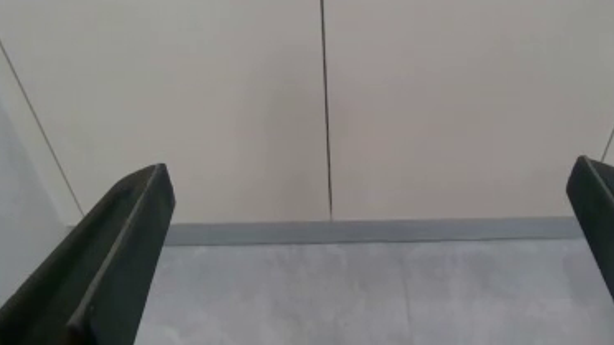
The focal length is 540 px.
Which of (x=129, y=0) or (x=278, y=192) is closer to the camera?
(x=129, y=0)

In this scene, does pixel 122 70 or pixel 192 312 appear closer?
pixel 122 70

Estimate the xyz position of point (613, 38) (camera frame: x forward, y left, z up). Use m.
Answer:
(0.668, -0.389, 0.170)

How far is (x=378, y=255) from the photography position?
3.226ft

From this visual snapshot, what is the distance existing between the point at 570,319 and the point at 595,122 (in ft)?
1.075

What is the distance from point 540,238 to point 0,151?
0.898 m

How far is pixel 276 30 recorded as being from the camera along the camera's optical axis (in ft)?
2.243

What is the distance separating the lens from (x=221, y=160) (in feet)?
2.704

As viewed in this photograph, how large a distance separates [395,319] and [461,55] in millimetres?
438

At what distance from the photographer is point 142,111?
0.768 meters

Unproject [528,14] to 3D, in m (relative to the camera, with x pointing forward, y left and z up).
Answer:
(0.653, -0.273, 0.194)

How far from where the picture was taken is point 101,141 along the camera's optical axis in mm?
805

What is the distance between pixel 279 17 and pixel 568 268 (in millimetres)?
663

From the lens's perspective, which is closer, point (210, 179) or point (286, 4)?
point (286, 4)

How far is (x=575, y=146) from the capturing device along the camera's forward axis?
781mm

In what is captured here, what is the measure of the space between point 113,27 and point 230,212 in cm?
34.2

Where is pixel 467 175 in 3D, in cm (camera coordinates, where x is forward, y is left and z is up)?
(83.0, -25.2, -0.6)

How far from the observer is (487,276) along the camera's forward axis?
92.3 cm

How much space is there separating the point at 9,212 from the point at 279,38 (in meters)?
0.452

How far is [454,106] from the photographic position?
2.453 ft

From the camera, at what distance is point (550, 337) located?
2.701 ft
